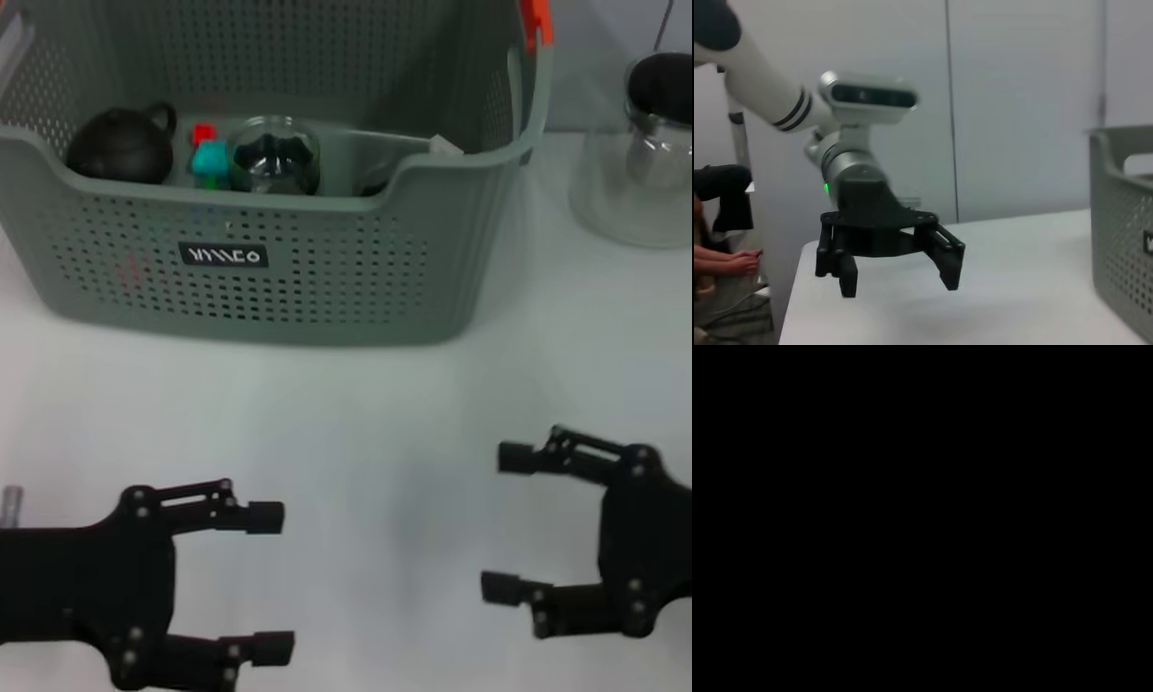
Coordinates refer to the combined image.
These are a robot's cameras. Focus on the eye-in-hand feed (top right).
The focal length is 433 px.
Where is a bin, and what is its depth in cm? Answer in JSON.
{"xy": [1124, 238], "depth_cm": 44.1}
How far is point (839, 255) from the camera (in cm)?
37.5
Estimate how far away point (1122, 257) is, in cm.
44.8
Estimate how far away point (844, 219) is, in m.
0.393
